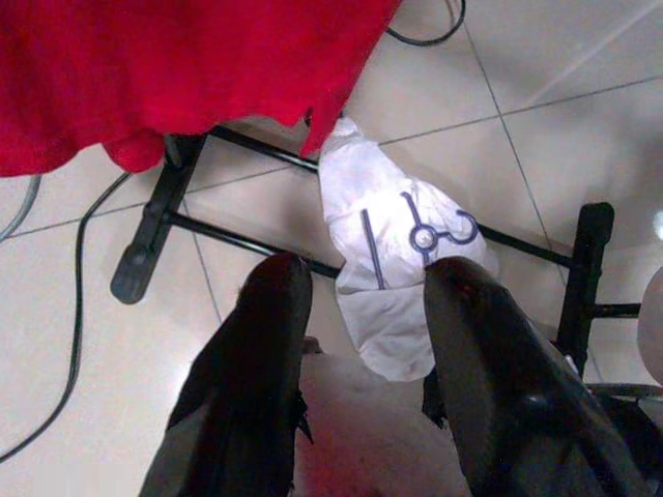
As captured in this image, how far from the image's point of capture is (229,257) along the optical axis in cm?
61.5

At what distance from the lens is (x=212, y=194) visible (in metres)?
0.625

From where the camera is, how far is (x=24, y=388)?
0.545m

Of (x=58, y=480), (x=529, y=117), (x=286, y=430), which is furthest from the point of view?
(x=529, y=117)

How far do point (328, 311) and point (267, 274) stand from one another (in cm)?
55.0

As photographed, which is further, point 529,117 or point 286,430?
point 529,117

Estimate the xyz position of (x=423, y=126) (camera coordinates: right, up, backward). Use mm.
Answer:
(147, 203, -693)

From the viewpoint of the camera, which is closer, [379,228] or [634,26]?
[379,228]

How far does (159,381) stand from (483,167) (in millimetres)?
602

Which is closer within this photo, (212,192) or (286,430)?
(286,430)

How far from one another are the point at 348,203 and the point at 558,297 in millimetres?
404

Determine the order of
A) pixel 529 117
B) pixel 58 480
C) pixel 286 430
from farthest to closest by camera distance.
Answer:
pixel 529 117 → pixel 58 480 → pixel 286 430

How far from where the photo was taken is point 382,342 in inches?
24.37

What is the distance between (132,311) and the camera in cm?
58.1

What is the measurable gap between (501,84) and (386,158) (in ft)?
0.971

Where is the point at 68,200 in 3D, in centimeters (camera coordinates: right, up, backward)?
(-36.6, 6.9, -58.1)

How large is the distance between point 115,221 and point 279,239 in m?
0.228

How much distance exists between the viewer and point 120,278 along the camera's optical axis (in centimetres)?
56.0

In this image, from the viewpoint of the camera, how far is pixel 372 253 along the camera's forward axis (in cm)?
62.0

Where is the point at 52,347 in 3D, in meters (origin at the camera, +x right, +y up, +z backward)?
(-0.373, -0.129, -0.557)

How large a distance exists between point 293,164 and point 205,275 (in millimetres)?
212

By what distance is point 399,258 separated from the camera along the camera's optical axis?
623mm

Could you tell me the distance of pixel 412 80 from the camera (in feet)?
2.300
